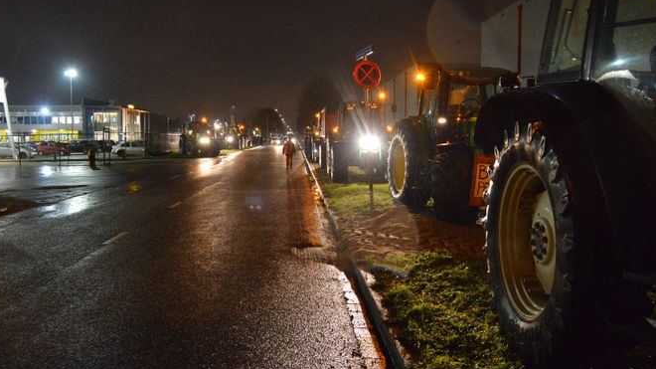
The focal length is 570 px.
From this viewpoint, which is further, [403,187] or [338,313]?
[403,187]

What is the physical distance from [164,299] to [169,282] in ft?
2.34

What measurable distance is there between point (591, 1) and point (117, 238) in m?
8.30

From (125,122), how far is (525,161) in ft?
254

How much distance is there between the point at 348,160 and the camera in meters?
19.1

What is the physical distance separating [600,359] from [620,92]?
151 cm

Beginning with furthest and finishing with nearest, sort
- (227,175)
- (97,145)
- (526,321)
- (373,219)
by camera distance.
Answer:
(97,145) > (227,175) > (373,219) > (526,321)

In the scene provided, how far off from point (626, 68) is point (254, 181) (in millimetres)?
19048

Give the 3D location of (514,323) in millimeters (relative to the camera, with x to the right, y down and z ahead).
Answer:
(1231, 920, 3801)

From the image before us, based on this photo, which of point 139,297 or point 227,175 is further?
point 227,175

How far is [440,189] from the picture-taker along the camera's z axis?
909 cm

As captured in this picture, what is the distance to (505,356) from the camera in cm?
398

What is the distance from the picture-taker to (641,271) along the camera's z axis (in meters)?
2.93

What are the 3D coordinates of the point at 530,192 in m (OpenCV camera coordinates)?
(1.46, 0.06, 4.15)

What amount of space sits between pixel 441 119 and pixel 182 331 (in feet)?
21.4

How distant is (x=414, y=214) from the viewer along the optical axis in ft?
35.4

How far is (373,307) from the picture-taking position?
5.63 m

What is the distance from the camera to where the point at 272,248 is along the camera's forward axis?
882cm

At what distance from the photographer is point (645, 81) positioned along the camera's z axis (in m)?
3.17

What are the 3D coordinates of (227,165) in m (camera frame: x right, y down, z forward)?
(-6.04, -1.13, 33.61)

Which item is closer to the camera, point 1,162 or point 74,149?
point 1,162

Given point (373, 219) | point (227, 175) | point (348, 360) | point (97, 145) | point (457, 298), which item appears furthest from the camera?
point (97, 145)

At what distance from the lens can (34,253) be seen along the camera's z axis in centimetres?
838
